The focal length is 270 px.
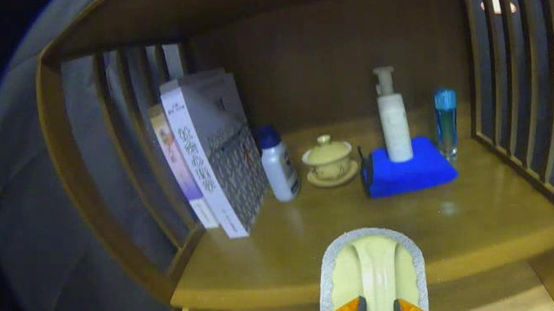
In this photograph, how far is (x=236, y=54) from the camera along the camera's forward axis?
0.483m

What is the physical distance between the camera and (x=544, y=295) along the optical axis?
6.82 inches

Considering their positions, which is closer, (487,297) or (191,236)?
(487,297)

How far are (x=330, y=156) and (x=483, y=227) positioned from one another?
0.246m

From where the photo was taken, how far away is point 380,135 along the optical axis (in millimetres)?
497

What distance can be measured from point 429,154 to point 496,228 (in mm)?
199

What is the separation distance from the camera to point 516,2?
0.695ft

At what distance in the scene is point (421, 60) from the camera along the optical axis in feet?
1.385

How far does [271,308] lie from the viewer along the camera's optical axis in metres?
0.253

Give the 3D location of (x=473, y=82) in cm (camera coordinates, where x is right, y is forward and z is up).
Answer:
(34.0, 39.2, 17.2)

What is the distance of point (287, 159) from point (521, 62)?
0.386 m

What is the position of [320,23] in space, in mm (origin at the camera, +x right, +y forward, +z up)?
(54, 433, 269)

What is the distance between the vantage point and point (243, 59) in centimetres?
48.5

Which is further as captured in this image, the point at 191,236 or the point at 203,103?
the point at 191,236

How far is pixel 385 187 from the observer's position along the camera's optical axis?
36.1cm

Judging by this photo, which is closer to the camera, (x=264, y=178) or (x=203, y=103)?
(x=203, y=103)

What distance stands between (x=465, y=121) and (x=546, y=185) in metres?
0.258

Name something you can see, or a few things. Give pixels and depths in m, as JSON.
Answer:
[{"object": "countertop stand leaning books", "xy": [216, 152], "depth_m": 0.361}, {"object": "pump bottle", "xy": [394, 118], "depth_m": 0.398}, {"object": "blue cap", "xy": [269, 137], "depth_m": 0.404}, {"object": "wooden countertop", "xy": [496, 218], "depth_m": 0.235}, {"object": "saucer", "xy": [333, 183], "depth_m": 0.421}, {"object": "blue bottle", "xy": [445, 118], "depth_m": 0.362}]
